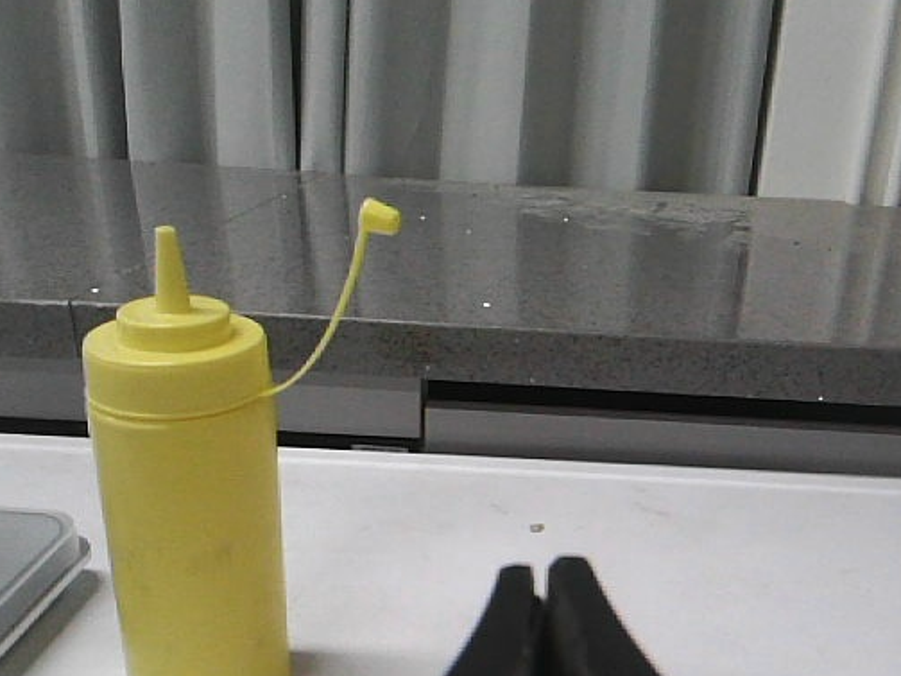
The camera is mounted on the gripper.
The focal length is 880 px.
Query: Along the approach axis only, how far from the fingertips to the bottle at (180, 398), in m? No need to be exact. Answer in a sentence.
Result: The remaining forward travel before the fingers are even with the bottle at (180, 398) is 0.18 meters.
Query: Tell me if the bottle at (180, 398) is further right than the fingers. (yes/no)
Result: No.
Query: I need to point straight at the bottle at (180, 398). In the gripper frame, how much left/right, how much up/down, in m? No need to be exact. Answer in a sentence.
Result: In the gripper's own frame, pointing the fingers straight at the bottle at (180, 398) calls for a shift of 0.12 meters left and 0.04 meters down.
